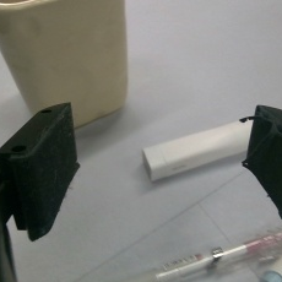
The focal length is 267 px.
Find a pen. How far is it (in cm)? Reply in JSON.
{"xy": [210, 258], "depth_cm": 16.3}
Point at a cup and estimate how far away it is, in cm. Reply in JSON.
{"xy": [70, 55], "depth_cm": 16.5}
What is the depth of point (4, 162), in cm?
7.6
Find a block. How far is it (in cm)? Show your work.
Pixel: (194, 150)
Opposite edges: (195, 132), (205, 164)
Apparent size = √((205 - 195)² + (164 - 132)²) = 34 px
True size ≈ 2.4 cm
Distance = focal length × true size / apparent size = 267 × 2.4 / 34 = 18.8 cm
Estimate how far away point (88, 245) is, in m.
0.168
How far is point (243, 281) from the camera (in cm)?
15.8
